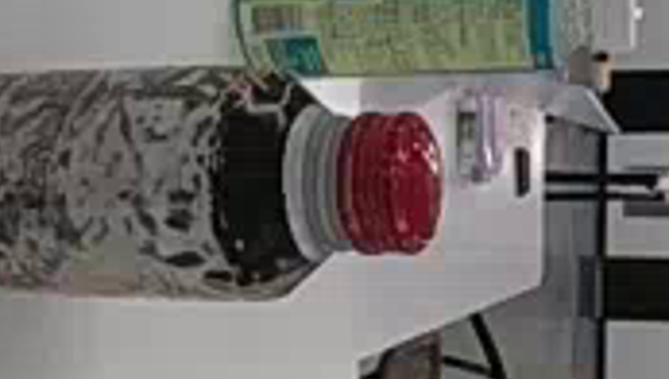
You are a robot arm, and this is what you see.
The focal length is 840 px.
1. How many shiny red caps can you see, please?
Just one.
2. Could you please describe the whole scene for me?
The photo appears turned on its side, with a large bottle with a mottled black and pale body and a shiny red top lying across the left and middle. Above it is part of a green and teal container covered in print, and a small clear object sits nearby on a white surface. Dark and pale shapes fill the background on the right.
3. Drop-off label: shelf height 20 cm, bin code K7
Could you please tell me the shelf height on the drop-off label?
The shelf height on the label is 20 cm.
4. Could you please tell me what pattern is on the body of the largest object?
Irregular dark and pale mottling.
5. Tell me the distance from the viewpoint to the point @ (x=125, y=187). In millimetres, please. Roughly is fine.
220 mm
